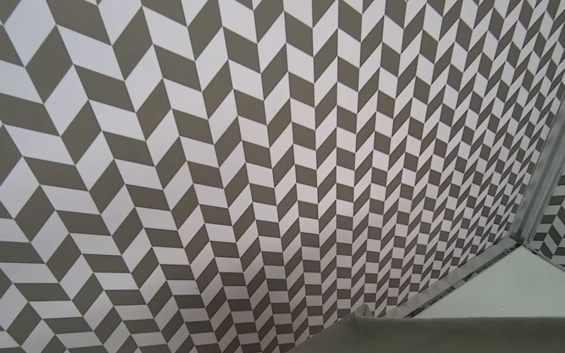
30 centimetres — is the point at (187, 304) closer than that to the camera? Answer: No
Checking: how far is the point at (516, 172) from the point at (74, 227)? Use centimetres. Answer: 62.6 centimetres
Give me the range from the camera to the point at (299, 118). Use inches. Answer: 13.3 inches
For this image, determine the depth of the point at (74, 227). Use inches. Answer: 10.4 inches
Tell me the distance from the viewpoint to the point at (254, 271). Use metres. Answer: 0.387 metres
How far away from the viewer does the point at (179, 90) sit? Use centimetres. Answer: 27.0 centimetres
